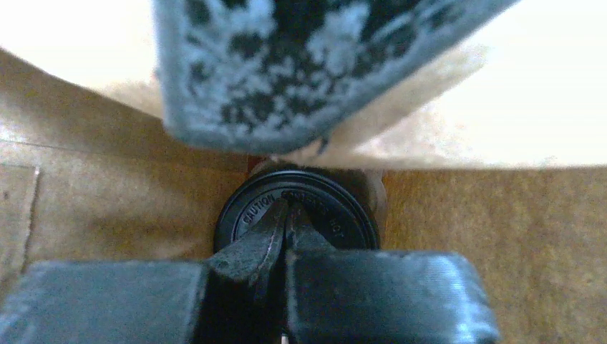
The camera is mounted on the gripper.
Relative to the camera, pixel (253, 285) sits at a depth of 0.058 m.
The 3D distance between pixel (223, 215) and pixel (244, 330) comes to 0.099 m.
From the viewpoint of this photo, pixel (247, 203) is 0.157 m away.
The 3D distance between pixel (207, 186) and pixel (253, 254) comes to 0.084 m.
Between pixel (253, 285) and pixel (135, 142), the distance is 0.087 m.
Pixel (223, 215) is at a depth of 0.155 m.
